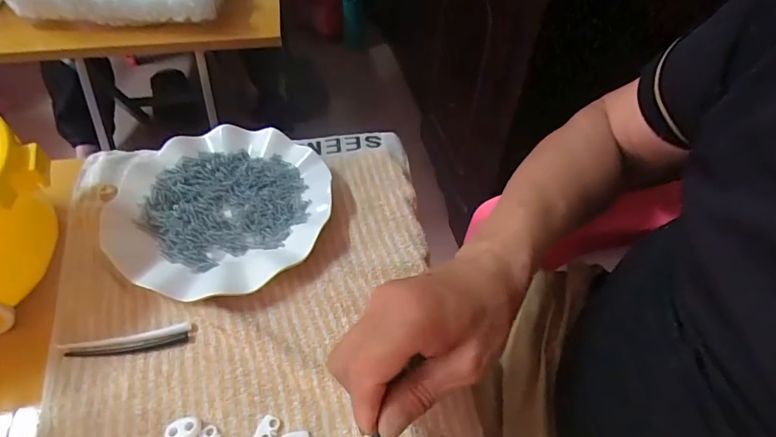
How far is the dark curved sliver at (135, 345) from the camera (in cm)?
33.2
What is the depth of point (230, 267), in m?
0.388
